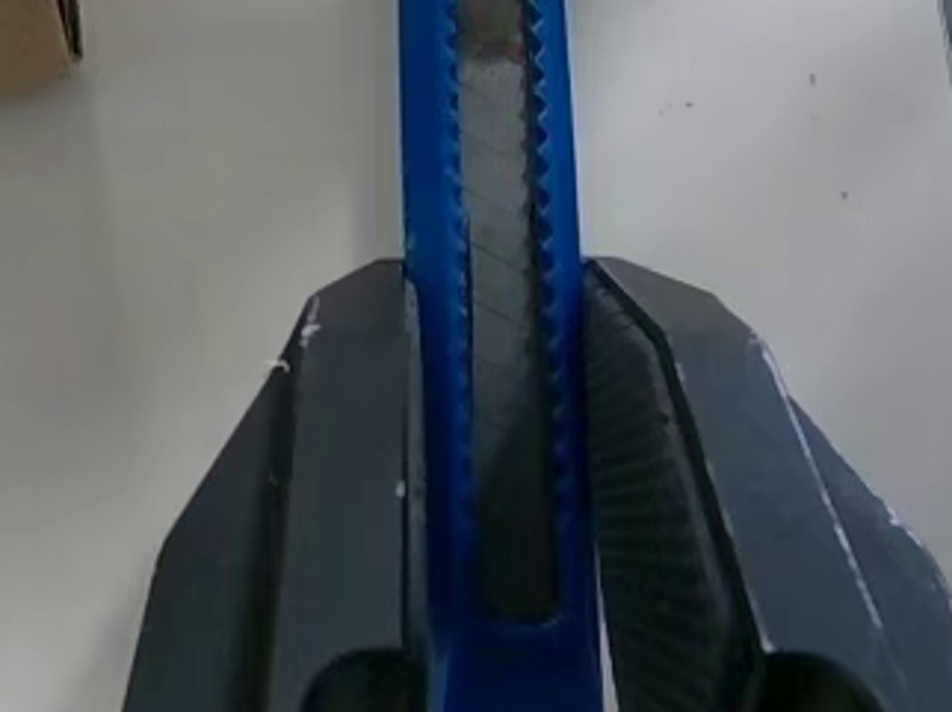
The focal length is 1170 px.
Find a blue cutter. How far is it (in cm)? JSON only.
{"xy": [483, 75], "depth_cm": 10.2}
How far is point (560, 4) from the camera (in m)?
0.104
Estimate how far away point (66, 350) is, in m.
0.099
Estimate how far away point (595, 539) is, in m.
0.089
